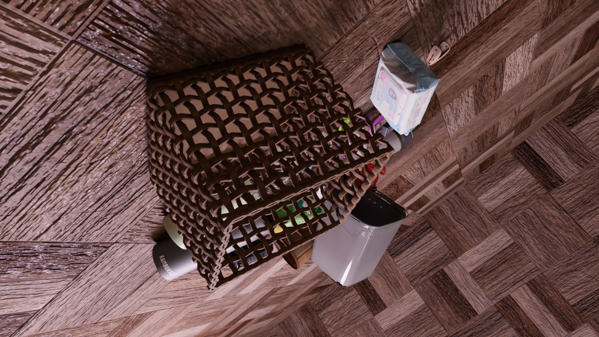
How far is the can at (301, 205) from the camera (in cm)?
109.8
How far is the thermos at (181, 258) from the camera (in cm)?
88.2
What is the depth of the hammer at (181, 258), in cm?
97.1
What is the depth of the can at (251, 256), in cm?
123.6
